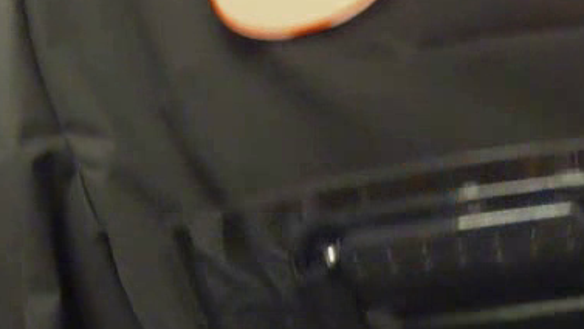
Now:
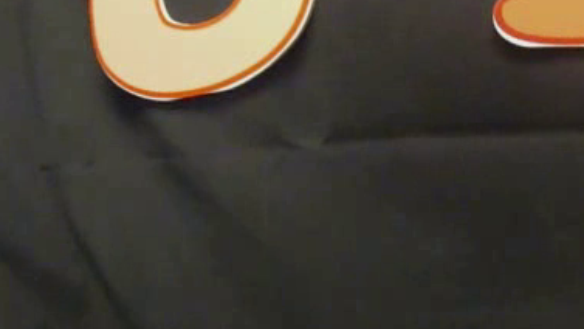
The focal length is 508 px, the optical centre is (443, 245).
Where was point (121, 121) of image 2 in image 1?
[239, 60]
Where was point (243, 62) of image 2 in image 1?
[351, 2]
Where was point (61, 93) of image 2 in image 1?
[177, 45]
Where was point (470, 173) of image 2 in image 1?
[527, 62]
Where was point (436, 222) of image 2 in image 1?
[508, 100]
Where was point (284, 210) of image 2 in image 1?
[391, 104]
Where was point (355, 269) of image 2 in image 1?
[450, 143]
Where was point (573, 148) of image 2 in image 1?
out of view
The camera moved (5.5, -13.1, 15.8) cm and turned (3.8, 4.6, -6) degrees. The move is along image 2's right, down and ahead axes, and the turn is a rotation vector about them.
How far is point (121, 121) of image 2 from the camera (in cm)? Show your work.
In image 1: (239, 60)
Lens distortion: too large to triangulate
Depth ≈ 45.3 cm
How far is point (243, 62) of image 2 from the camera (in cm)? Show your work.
In image 1: (351, 2)
Lens distortion: too large to triangulate
Depth ≈ 40.7 cm
